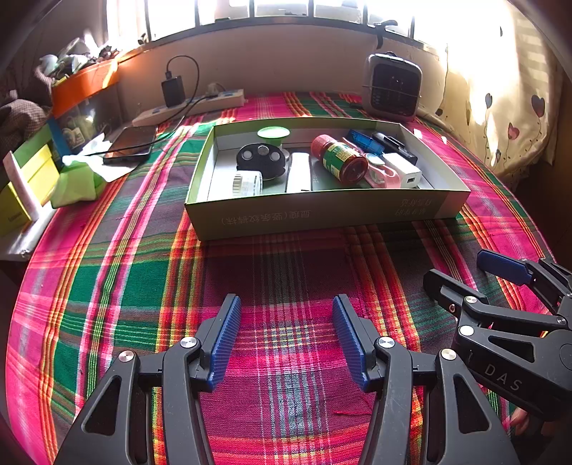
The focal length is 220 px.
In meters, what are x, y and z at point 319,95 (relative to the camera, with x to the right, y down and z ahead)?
(0.083, -0.359, 0.445)

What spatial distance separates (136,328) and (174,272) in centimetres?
4.9

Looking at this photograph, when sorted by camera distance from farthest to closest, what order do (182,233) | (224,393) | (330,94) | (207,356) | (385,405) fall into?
(330,94)
(182,233)
(224,393)
(207,356)
(385,405)

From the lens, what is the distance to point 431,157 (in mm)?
195

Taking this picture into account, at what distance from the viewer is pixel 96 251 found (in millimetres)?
152

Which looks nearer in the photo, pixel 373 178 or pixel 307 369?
pixel 307 369

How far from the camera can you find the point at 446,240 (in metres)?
0.157

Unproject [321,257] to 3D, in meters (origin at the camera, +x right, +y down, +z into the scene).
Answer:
(0.025, 0.009, 0.149)

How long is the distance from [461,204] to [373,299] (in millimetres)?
139

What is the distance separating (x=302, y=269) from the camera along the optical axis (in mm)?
143

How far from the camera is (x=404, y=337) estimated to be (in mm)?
110

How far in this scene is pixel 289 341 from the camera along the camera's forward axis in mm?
113

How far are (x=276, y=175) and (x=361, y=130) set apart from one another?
0.139 meters

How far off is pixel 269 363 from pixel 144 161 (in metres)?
0.300

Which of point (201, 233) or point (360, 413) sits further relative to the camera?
point (201, 233)

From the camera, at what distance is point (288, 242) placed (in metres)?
0.157

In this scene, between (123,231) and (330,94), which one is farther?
(330,94)

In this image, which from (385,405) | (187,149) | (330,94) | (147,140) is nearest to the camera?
(385,405)

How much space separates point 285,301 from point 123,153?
11.72 inches

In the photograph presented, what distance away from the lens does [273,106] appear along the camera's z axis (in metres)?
0.377

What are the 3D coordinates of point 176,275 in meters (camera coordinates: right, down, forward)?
(-0.076, 0.023, 0.139)

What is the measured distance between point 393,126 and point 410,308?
0.238 m

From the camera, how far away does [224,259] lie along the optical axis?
0.148 m
